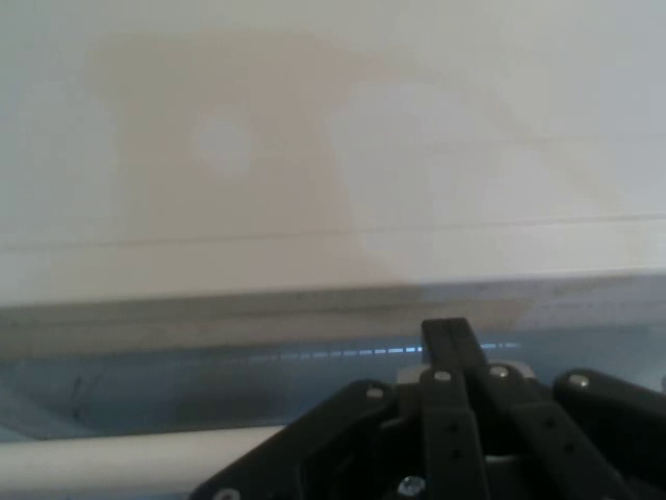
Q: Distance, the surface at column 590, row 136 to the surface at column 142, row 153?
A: Around 16.8 cm
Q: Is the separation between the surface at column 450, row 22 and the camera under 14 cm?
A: No
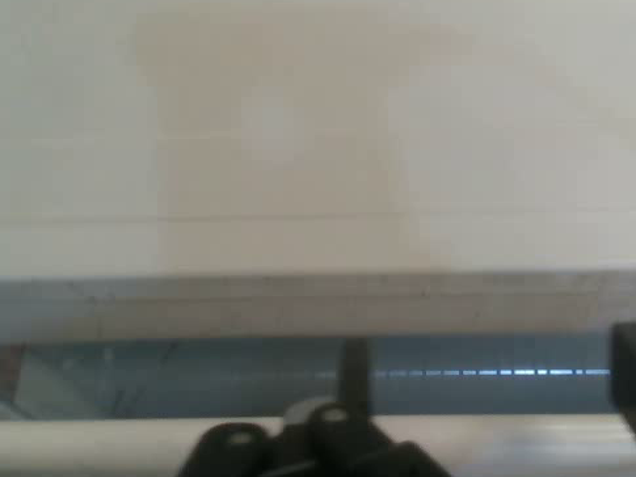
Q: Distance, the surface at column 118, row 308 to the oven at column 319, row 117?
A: Around 9.5 cm
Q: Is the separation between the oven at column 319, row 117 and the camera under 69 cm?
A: Yes
